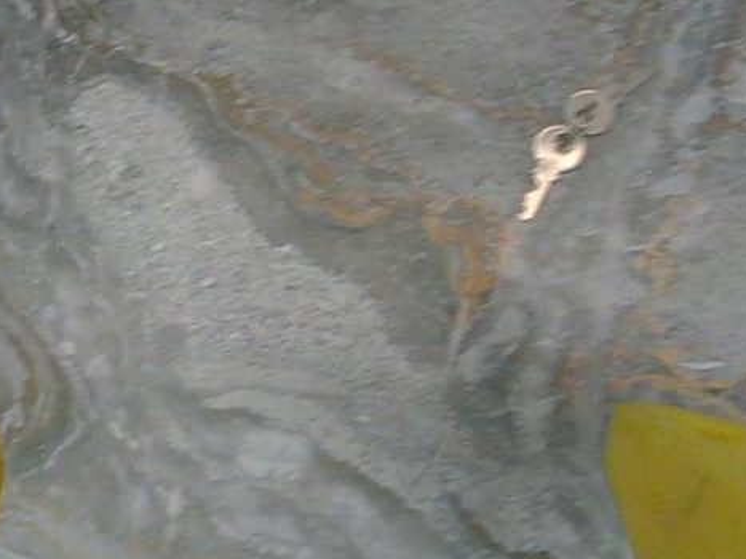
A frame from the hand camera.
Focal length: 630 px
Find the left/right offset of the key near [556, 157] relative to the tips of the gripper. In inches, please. right: 3.0
